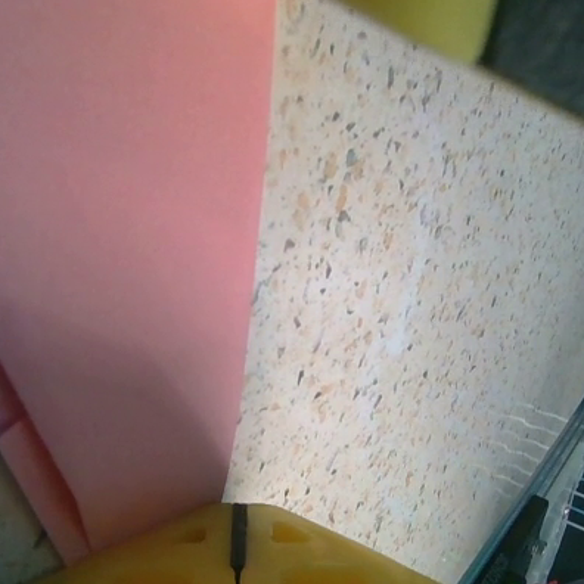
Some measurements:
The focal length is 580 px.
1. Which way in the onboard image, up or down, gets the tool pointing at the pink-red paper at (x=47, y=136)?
up
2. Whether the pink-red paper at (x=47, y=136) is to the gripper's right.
No
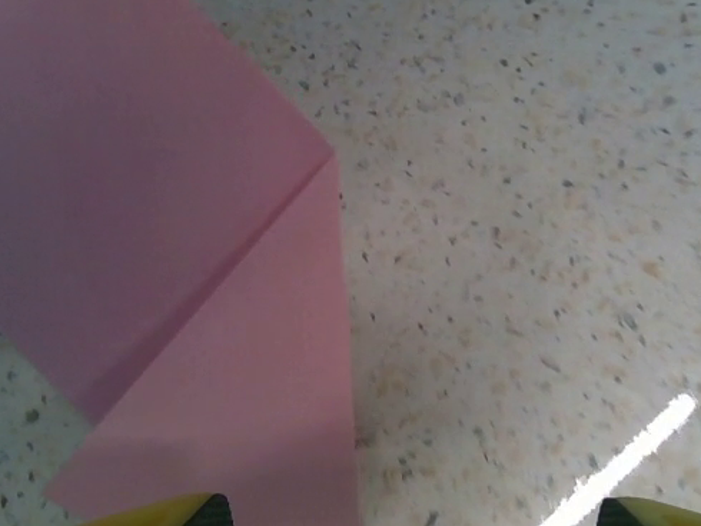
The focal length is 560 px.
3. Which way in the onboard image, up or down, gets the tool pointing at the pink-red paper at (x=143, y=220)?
up
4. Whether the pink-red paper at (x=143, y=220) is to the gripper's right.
No
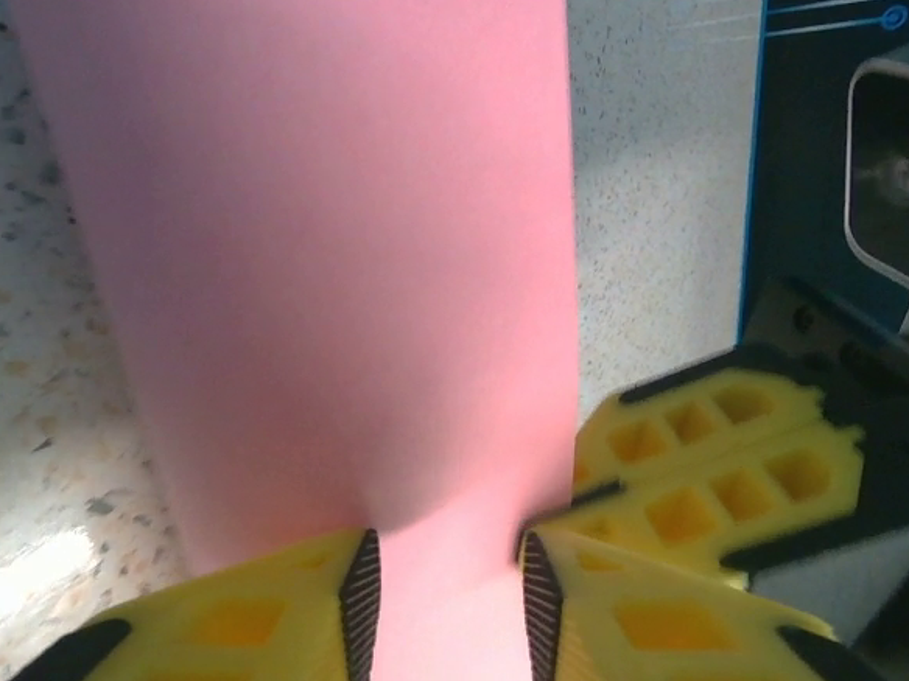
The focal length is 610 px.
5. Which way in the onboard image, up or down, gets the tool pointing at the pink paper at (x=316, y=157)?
up
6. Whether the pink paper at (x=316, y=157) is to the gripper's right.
No
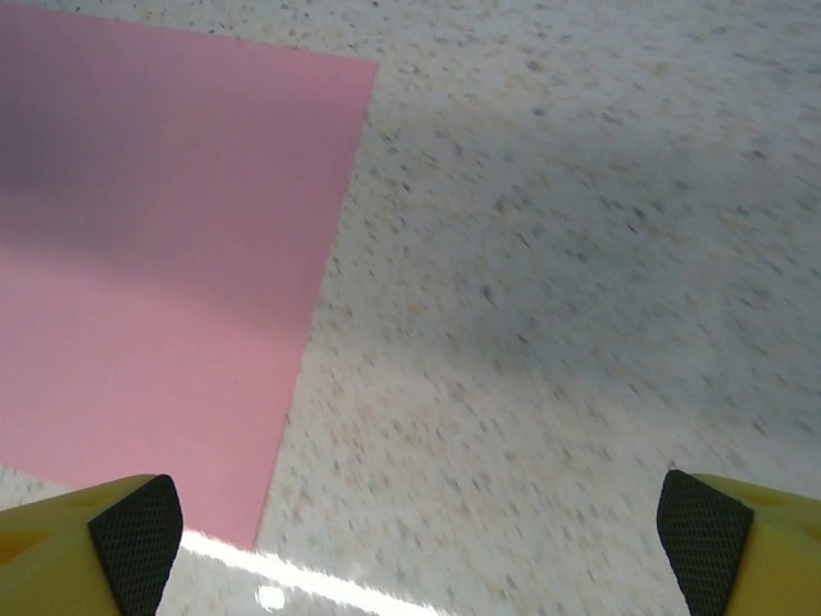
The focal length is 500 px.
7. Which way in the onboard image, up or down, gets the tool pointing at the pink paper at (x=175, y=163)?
up
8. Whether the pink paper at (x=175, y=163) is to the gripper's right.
No
